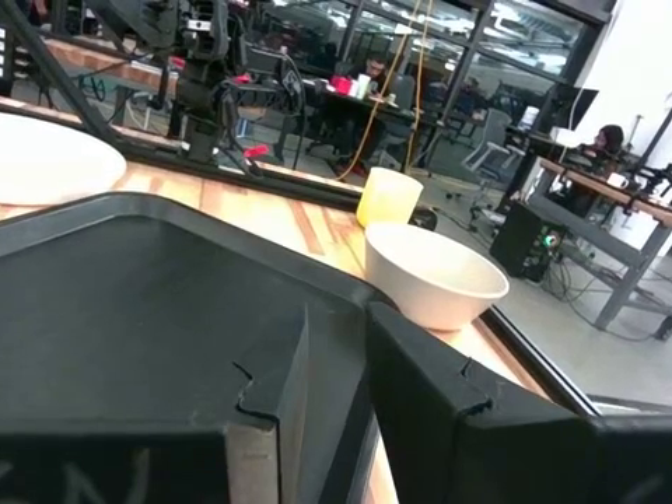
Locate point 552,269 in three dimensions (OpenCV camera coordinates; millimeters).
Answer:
(1700, 138, 3717)

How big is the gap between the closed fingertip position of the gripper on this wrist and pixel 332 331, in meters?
0.321

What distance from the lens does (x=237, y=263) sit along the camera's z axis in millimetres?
483

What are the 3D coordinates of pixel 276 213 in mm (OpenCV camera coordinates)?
(-90, -58, 678)

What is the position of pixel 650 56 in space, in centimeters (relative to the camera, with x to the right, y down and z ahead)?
(267.0, -166.5, 404.2)

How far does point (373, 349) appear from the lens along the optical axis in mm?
98

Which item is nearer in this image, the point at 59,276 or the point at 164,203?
the point at 59,276

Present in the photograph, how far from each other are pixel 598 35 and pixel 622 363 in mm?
3400

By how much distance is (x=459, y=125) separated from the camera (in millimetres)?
4796

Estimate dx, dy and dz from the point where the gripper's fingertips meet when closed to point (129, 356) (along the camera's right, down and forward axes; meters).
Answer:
(-0.148, 0.055, 0.199)

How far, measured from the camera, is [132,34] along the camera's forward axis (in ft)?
1.643

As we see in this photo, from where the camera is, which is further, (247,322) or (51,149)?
(51,149)

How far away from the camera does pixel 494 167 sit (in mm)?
4452

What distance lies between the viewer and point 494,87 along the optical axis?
4751 mm

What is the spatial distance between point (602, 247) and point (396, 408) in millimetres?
3669

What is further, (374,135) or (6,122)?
(374,135)

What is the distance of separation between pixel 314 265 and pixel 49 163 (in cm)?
37.0

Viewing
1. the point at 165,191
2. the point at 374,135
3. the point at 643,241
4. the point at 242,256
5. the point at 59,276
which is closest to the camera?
the point at 59,276

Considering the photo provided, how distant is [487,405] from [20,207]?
524mm

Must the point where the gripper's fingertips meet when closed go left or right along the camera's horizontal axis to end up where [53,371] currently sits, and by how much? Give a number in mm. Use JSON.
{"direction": "left", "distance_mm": 181}

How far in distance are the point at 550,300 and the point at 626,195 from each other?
854 mm

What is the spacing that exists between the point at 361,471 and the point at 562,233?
3591 mm

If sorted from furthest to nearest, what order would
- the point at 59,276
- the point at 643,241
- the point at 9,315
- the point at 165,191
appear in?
the point at 643,241 → the point at 165,191 → the point at 59,276 → the point at 9,315

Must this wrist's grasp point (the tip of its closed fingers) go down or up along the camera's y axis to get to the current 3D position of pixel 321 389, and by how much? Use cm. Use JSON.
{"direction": "down", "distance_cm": 8.7}

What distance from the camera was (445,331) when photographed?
50.5 cm

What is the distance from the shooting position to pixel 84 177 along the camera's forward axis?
0.522 meters

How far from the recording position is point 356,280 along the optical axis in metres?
0.494
